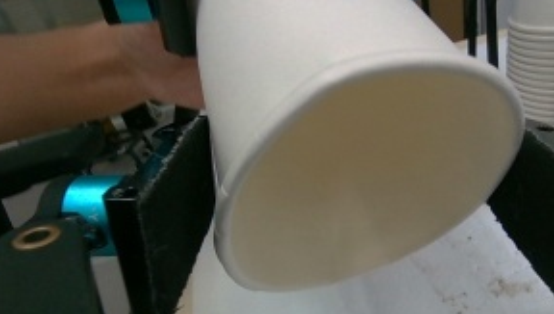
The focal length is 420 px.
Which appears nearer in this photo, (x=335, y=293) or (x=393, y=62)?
(x=393, y=62)

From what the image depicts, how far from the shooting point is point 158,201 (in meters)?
0.080

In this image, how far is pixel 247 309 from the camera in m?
0.254

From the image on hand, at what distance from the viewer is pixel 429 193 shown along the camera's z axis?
0.092 metres

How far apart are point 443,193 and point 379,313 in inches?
6.09

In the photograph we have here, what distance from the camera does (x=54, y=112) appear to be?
312mm

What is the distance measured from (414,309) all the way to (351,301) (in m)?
0.037

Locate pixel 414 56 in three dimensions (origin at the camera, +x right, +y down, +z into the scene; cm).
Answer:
(2.2, -1.6, 6.5)

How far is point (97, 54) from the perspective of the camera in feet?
0.918

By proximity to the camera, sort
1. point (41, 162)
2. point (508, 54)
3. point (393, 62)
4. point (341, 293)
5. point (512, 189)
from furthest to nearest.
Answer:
point (41, 162)
point (508, 54)
point (341, 293)
point (512, 189)
point (393, 62)

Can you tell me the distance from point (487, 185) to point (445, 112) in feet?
0.091

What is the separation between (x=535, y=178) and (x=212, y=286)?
0.235 meters

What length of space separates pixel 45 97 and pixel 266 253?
0.259 m

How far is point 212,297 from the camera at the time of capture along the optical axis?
0.892 ft

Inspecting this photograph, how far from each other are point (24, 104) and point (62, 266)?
0.288 meters

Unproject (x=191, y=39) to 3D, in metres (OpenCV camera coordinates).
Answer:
(-0.023, -0.033, 0.120)

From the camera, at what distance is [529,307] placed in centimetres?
20.1

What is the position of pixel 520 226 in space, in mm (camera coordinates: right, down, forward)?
(55, 16, 90)

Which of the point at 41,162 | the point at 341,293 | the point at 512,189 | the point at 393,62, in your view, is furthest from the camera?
the point at 41,162

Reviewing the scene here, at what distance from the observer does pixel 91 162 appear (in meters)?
0.447

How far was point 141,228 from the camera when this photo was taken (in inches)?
2.97

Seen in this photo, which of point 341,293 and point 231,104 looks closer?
point 231,104

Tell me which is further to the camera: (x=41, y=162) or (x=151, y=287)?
(x=41, y=162)
